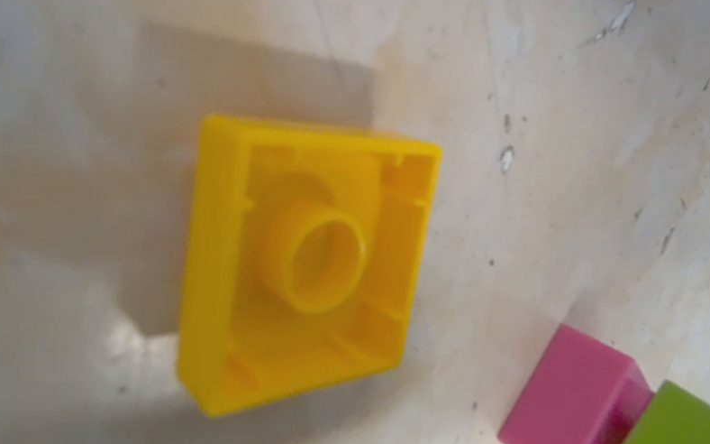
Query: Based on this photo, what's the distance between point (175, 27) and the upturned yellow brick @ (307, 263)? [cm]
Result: 3.1 centimeters
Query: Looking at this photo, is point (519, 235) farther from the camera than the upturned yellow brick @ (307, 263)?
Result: yes
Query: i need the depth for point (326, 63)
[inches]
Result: 3.2 inches
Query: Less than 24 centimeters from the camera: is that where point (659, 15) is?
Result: yes
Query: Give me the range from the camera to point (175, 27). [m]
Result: 0.068 meters
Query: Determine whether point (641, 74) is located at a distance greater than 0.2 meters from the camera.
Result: no
